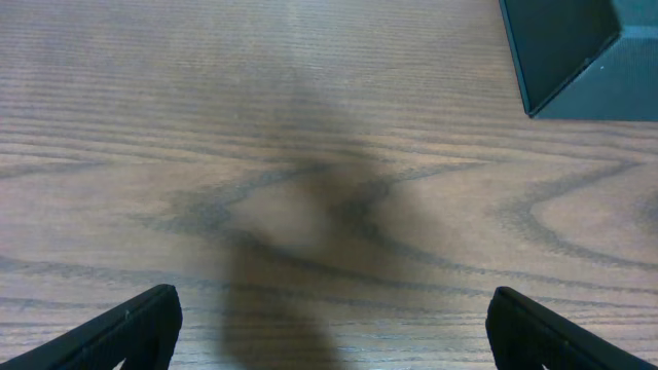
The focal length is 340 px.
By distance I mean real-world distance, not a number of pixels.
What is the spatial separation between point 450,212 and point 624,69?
0.421 feet

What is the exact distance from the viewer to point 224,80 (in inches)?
9.42

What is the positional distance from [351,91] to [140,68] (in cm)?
15.3

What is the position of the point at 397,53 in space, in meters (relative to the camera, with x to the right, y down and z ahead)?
(0.051, -0.101, 0.257)

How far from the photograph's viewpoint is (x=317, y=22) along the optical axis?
26.3 centimetres

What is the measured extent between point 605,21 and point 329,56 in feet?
0.547

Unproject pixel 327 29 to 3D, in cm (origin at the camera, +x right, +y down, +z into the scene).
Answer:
(-0.3, -12.3, 26.1)

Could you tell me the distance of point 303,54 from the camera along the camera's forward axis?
9.89 inches

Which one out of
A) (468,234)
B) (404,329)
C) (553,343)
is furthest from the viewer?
(468,234)

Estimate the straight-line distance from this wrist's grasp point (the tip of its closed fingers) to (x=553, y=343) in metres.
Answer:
0.054

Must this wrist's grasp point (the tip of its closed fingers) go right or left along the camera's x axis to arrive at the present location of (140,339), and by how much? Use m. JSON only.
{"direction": "left", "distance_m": 0.044}

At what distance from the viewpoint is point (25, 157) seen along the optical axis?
0.210 metres

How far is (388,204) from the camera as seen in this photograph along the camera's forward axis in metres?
0.214

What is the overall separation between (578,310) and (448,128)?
0.137 m

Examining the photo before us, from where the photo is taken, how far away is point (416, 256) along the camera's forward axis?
0.666 feet

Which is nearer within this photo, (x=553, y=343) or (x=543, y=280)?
(x=553, y=343)

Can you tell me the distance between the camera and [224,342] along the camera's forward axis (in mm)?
181

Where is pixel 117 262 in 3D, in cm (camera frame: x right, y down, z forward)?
(-12.4, 4.5, 19.2)

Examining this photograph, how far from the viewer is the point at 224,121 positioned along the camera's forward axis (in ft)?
0.747

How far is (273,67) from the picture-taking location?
24.6cm

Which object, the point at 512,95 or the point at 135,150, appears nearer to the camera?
the point at 135,150

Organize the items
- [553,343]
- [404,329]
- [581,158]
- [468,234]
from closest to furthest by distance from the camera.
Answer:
1. [553,343]
2. [404,329]
3. [468,234]
4. [581,158]

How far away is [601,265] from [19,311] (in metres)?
0.341

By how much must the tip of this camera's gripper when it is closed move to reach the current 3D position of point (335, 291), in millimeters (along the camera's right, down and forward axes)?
(3, 28, 98)

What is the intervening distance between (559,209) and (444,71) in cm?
12.6

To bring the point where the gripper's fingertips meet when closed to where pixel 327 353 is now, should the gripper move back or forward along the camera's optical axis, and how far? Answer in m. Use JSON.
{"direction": "forward", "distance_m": 0.087}

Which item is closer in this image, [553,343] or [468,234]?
[553,343]
